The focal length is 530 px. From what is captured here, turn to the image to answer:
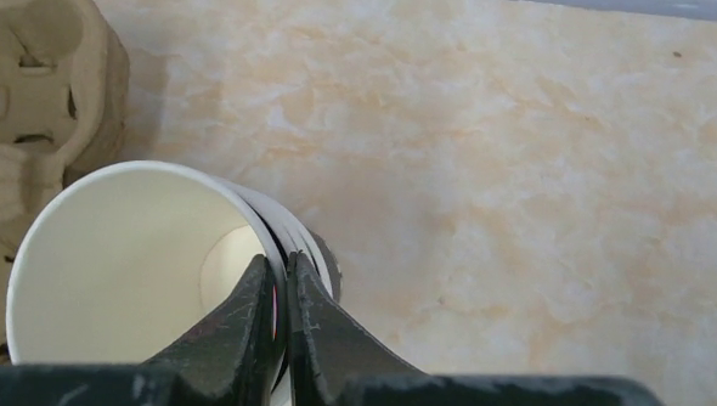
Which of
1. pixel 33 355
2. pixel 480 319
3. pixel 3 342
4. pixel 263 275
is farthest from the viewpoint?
pixel 480 319

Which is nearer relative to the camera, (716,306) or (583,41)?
(716,306)

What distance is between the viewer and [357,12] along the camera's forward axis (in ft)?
1.15

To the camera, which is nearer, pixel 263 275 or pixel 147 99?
pixel 263 275

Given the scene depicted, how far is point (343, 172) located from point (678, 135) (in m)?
0.21

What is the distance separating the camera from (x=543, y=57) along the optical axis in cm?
35.8

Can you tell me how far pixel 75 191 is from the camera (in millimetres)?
142

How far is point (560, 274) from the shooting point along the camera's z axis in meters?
0.33

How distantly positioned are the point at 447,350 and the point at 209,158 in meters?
0.18

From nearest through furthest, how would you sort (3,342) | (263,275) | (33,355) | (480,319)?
(263,275)
(33,355)
(3,342)
(480,319)

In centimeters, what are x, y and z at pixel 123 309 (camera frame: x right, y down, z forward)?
(-8.2, 3.7, 17.5)

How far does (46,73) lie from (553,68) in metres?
0.31

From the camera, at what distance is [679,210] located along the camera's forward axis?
0.34 meters

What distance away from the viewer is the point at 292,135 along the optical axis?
1.073 ft

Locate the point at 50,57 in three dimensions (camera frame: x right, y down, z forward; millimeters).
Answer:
(-170, -80, 270)

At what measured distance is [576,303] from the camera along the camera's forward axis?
0.32 m

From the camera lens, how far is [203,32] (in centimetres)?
33.6

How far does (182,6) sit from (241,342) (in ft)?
1.03

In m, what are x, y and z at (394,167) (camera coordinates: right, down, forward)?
(0.021, -0.022, 0.330)

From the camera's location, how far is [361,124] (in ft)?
1.09

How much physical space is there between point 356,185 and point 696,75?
0.775ft

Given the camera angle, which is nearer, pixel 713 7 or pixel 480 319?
pixel 480 319

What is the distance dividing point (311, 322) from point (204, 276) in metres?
0.13
